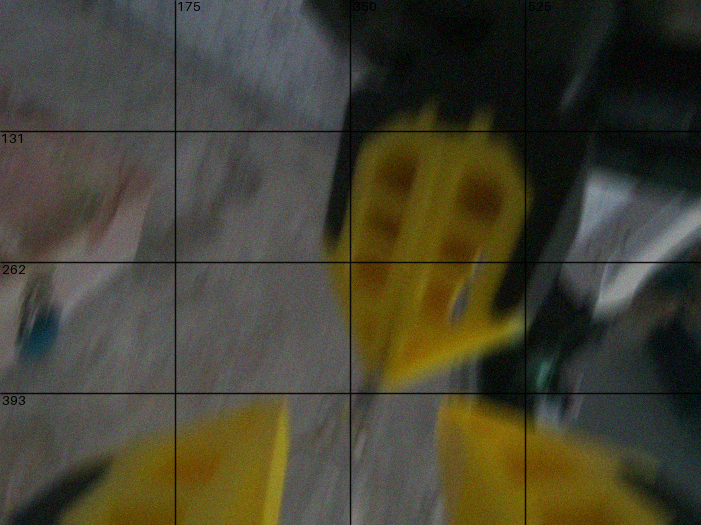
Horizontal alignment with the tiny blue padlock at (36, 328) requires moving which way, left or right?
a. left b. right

a

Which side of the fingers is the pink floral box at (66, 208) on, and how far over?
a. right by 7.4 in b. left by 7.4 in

b

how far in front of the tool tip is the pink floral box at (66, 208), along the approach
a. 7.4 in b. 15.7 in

a

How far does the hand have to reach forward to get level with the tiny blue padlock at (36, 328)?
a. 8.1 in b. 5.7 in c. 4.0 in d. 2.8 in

b

